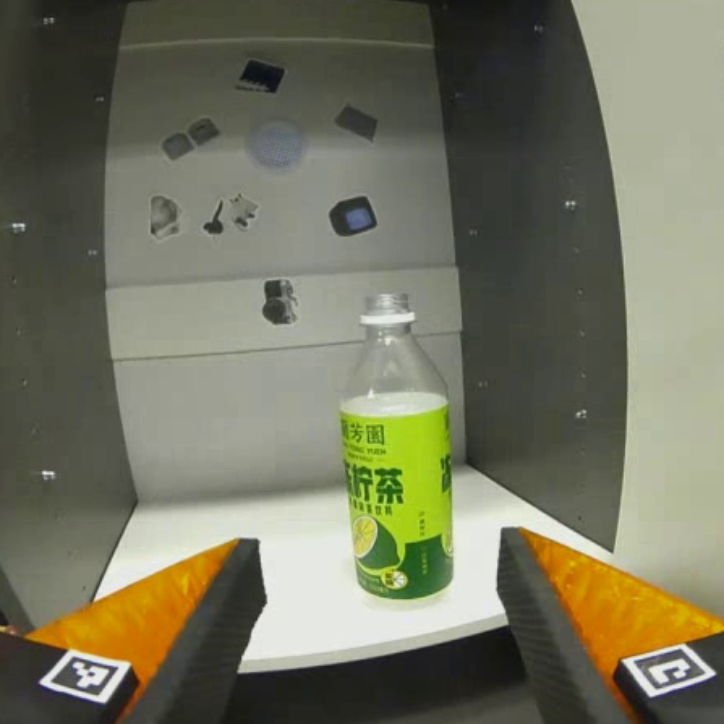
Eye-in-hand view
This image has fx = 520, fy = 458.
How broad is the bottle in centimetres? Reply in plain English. I'd say 5.6 cm.
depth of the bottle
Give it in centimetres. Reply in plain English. The depth is 26.1 cm.
